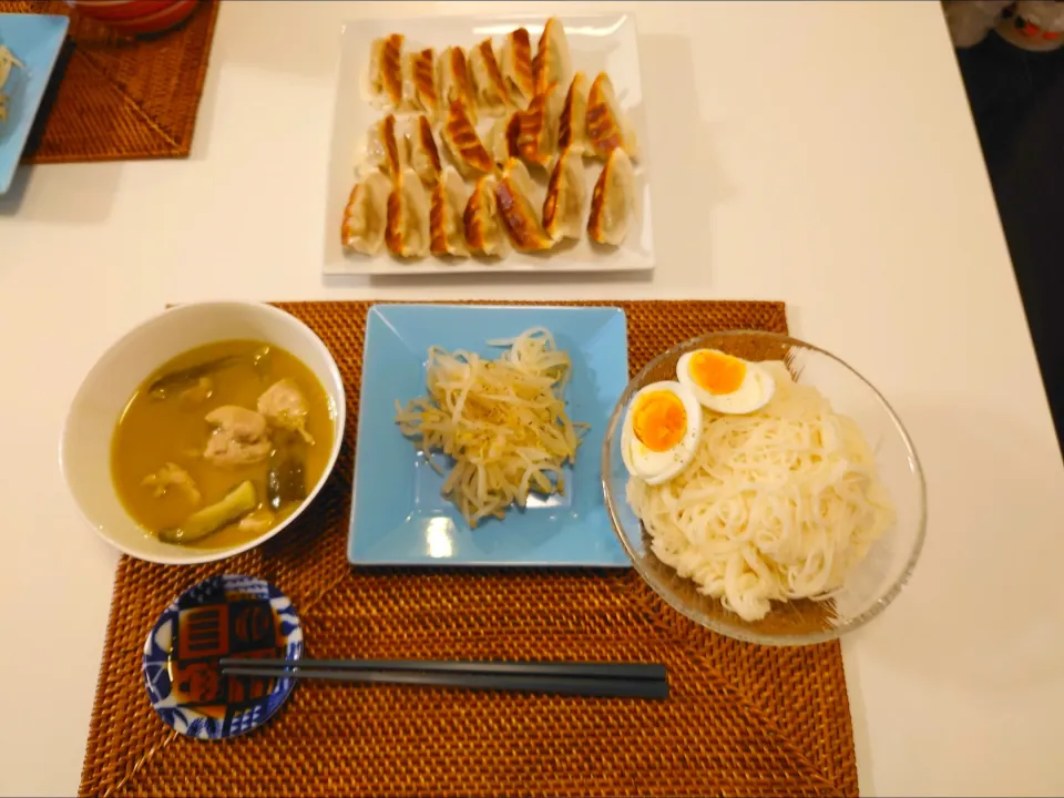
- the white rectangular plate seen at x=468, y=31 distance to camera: 60 cm
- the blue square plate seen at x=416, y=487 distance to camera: 45 cm
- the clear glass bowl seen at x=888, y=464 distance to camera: 42 cm
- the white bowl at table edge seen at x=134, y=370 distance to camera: 42 cm
